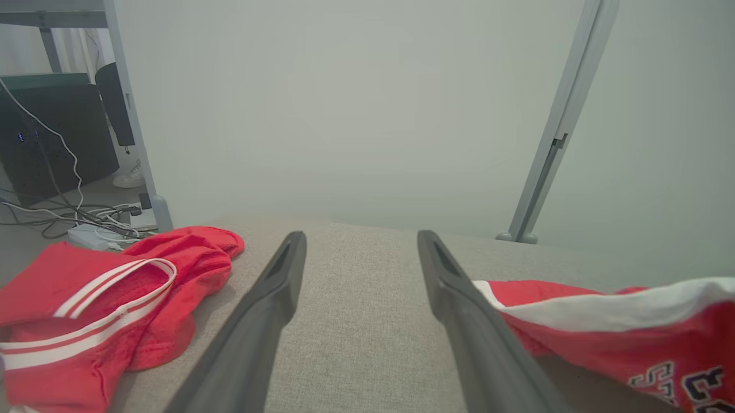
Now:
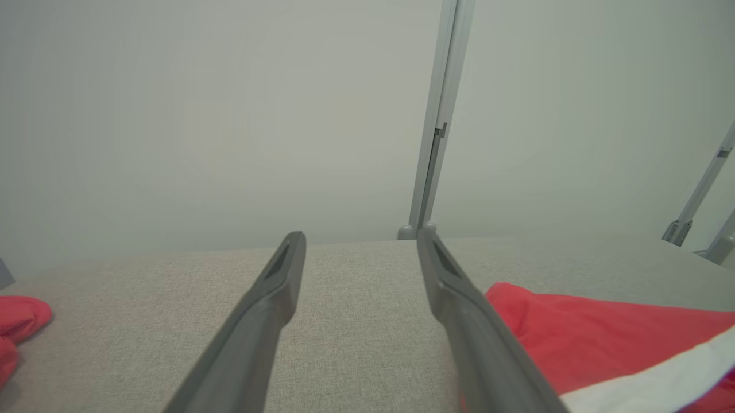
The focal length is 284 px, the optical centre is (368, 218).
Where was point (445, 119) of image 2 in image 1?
[566, 130]
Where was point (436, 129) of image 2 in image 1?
[555, 140]
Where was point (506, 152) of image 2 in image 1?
[630, 170]
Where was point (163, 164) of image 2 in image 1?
[303, 149]
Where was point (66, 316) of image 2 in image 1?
[255, 249]
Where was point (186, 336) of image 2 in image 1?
[346, 278]
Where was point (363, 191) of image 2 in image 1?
[468, 192]
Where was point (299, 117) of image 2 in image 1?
[422, 118]
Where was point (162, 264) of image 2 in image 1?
[312, 226]
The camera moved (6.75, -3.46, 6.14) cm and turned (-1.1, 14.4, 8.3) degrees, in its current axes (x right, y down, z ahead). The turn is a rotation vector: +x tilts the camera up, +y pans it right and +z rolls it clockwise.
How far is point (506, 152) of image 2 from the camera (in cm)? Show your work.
Match in image 1: (630, 170)
Lens distortion: too large to triangulate
Depth by eye ≈ 72.5 cm
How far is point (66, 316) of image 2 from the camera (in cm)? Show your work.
Match in image 1: (255, 249)
Lens distortion: too large to triangulate
Depth by eye ≈ 26.0 cm
